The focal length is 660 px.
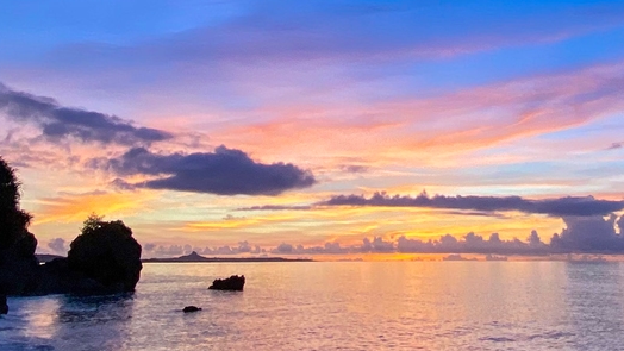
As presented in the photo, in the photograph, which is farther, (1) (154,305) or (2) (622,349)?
(1) (154,305)

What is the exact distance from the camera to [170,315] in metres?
61.1

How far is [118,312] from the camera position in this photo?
6313 cm

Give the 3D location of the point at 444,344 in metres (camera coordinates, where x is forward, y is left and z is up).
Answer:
(40.30, -8.32, -10.59)

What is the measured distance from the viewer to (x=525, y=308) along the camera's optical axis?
68.9 m

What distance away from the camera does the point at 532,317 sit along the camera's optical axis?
5864cm

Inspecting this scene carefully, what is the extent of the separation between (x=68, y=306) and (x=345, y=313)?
90.9ft

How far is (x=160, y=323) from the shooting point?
53.8 metres

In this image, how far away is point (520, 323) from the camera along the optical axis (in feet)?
175

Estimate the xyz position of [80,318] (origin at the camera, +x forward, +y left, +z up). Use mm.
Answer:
(55543, 18399, -11546)

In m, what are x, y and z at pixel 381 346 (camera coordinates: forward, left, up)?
(39.32, -4.24, -10.36)

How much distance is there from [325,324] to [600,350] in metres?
24.6

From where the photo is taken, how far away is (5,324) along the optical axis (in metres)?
47.6

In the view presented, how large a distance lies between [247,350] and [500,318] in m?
29.7

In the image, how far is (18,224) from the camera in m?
80.2

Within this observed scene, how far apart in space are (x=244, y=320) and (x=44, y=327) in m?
16.5

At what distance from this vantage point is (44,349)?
35.6m

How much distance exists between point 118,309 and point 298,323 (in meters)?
20.4

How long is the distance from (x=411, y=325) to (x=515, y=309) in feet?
63.1
